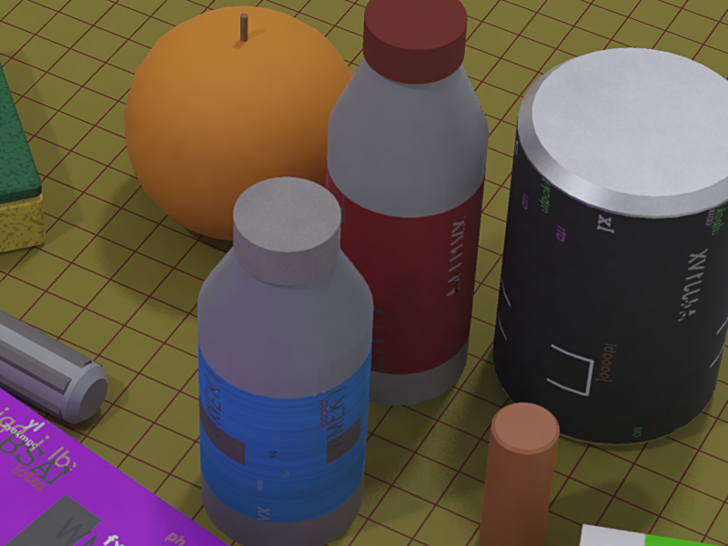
Operator: depth from camera for the bottle at (411,192)
Robot: 72.3 centimeters.
Operator: distance from camera to the can at (617,246)?
Robot: 71.4 centimeters.
Operator: Could you estimate how far the cylinder at (519,476) is from the camera?
Robot: 71.5 centimeters.
Operator: the depth at the surface at (219,239)?
Robot: 84.1 centimeters.
